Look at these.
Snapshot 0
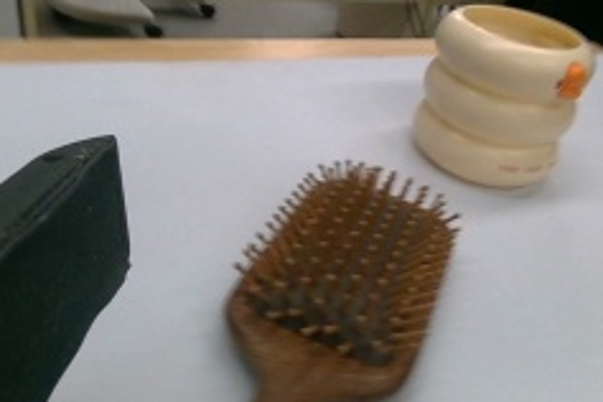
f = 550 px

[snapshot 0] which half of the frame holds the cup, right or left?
right

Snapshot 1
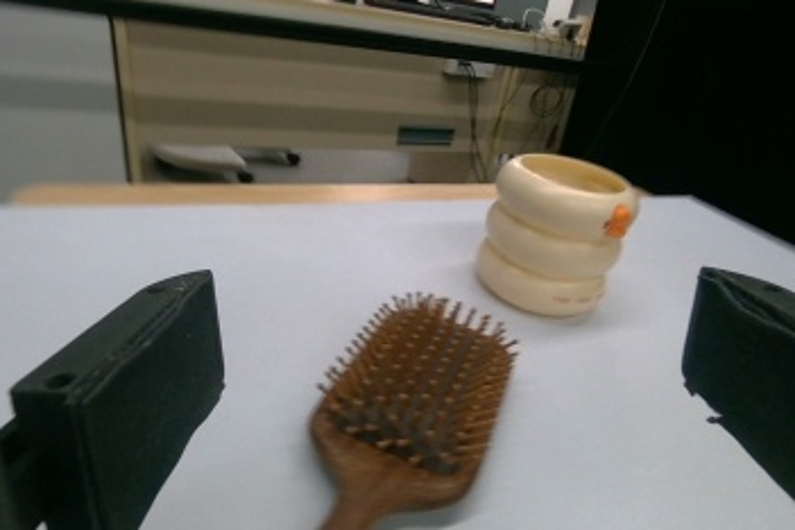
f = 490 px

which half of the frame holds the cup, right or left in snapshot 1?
right

